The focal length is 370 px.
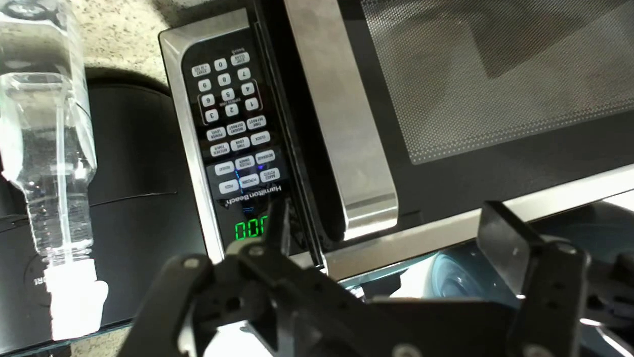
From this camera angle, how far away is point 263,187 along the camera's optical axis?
32.3cm

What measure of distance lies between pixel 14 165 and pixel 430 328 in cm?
32.9

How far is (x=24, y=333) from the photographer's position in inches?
14.34

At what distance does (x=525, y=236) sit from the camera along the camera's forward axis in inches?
5.08

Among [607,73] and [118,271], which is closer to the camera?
[607,73]

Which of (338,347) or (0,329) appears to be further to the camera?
(0,329)

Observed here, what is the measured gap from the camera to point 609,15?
1.075 feet

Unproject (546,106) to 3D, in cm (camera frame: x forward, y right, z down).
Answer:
(31.4, 19.4, -6.1)

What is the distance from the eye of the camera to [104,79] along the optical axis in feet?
1.454

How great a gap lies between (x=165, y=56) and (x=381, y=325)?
34.7cm

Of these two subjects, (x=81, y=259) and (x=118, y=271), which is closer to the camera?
(x=81, y=259)

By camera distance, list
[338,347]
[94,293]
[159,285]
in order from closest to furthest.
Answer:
1. [338,347]
2. [159,285]
3. [94,293]

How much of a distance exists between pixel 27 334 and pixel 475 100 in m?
0.476

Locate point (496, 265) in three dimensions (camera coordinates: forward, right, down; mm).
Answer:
(146, 71, 34)

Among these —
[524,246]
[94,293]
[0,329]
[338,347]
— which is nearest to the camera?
[338,347]

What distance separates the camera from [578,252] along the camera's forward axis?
115mm

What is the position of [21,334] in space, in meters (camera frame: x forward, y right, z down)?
(0.364, -0.290, 0.154)

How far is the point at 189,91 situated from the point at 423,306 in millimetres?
306

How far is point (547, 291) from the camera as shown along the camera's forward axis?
0.090 metres

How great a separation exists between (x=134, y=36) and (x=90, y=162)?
15.7 centimetres

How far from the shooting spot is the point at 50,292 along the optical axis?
28.1 cm

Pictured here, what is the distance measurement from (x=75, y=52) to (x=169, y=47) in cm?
7.7

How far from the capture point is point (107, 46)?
395 millimetres
